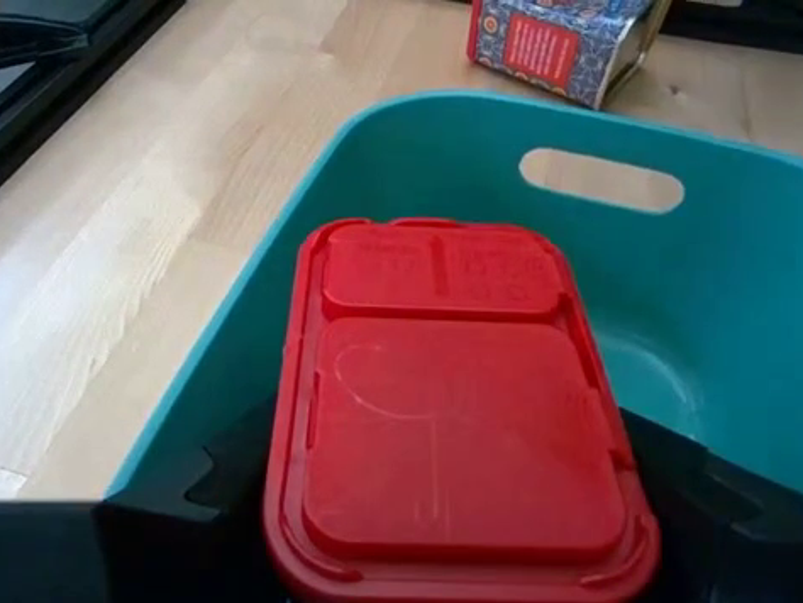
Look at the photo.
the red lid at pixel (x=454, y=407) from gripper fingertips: 3.7 centimetres
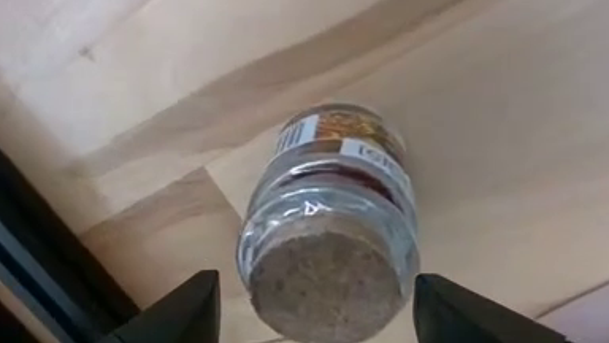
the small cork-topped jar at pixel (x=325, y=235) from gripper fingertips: 1.7 centimetres
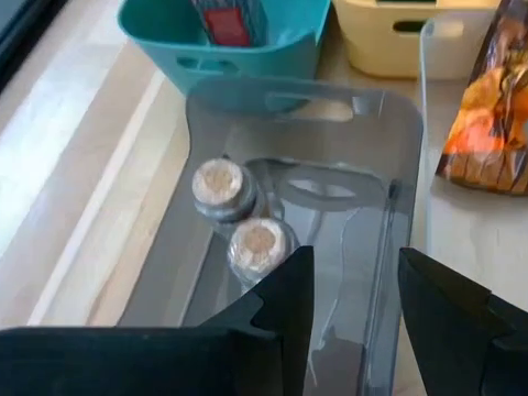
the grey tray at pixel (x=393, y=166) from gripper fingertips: 16.6 centimetres
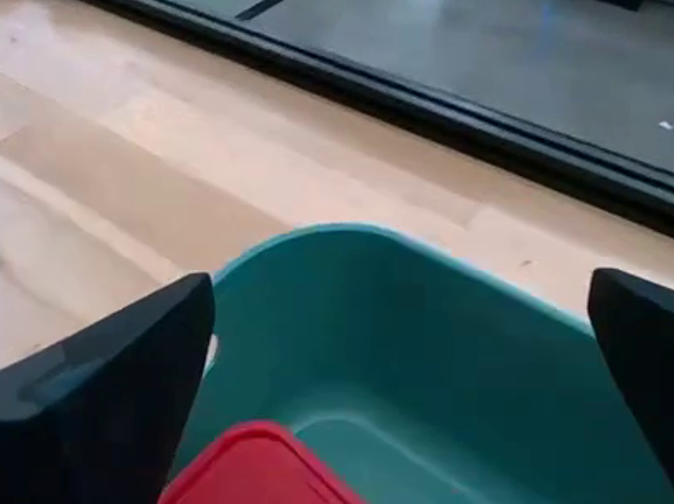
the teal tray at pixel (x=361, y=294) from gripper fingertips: 6.3 centimetres
